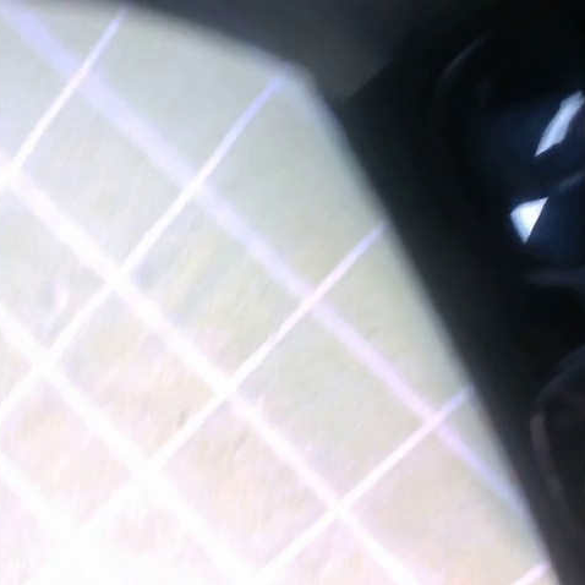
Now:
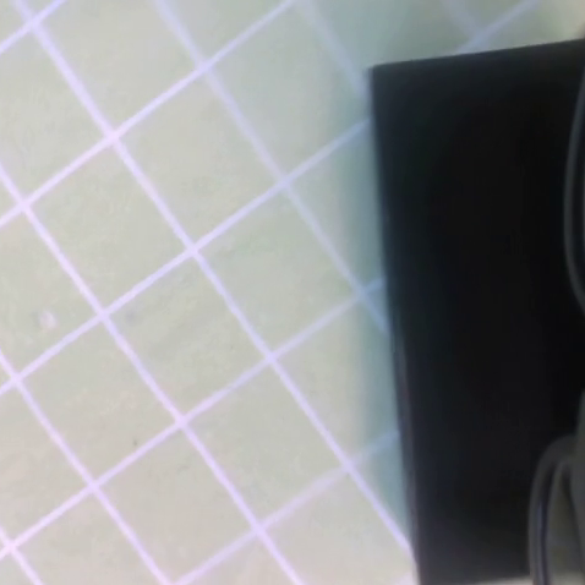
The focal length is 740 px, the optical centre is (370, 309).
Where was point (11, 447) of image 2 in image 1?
[58, 440]
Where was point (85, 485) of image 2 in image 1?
[140, 473]
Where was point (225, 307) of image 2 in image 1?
[248, 243]
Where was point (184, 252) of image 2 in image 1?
[188, 185]
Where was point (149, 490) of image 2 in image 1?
[208, 471]
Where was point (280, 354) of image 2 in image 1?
[321, 292]
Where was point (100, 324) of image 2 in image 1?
[118, 289]
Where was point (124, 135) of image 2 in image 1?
[97, 55]
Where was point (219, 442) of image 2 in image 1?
[273, 407]
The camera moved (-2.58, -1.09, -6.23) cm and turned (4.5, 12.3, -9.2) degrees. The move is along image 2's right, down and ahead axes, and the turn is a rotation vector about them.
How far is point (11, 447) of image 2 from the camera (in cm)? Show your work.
Same point in image 1: (58, 440)
Lens distortion: small
With the camera's turn undone = (58, 440) rotated by (-4.5, -12.3, 9.2) degrees = (-184, 449)
Shift in x = -184 - 11 = -195 px
Pixels from centre = -184 - 370 = -554 px
Depth = (focal length * move right - pixels from centre * move ahead) / shift = (740 * (-2.58) - (-554) * (-6.23)) / (-195) = (-1909.2 - 3451.42) / (-195) = -5360.62 / (-195) = 27.5 cm
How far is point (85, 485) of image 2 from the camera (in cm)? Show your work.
Same point in image 1: (140, 473)
Lens distortion: small
With the camera's turn undone = (140, 473) rotated by (-4.5, -12.3, 9.2) degrees = (-89, 498)
Shift in x = -89 - 85 = -174 px
Pixels from centre = -89 - 370 = -459 px
Depth = (focal length * move right - pixels from centre * move ahead) / shift = (740 * (-2.58) - (-459) * (-6.23)) / (-174) = (-1909.2 - 2859.57) / (-174) = -4768.77 / (-174) = 27.4 cm
